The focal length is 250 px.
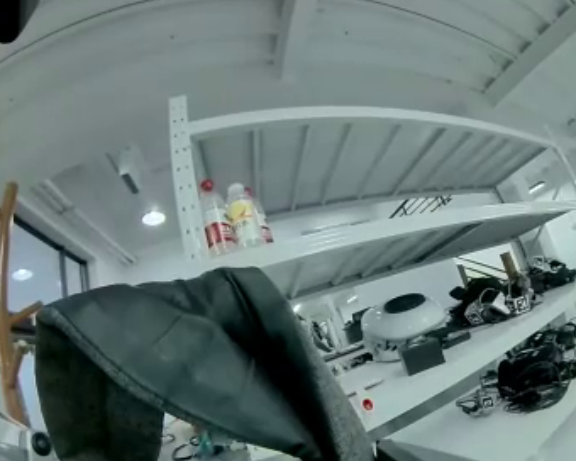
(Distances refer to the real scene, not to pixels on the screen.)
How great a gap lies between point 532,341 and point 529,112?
3075mm

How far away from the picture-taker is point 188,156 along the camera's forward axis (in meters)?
0.701

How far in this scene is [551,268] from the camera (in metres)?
0.971

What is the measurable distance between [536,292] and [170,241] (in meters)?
7.030

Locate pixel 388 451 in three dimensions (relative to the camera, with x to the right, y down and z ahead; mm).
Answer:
(35, 83, 67)

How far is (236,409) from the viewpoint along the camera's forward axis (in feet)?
0.273

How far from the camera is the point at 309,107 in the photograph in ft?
2.762

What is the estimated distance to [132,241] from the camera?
621.8 centimetres

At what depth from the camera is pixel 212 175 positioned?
96.9 centimetres

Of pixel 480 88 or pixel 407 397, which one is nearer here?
pixel 407 397

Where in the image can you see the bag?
(202, 358)

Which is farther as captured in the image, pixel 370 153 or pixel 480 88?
pixel 480 88

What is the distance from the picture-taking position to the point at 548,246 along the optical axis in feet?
4.266

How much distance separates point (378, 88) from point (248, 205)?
1.921 metres

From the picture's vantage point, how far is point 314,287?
115.9 cm

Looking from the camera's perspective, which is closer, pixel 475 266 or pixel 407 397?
pixel 407 397

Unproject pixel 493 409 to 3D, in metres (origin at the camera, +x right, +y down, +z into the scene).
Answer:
(0.811, 0.683, 0.628)

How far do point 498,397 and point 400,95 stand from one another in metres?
2.378
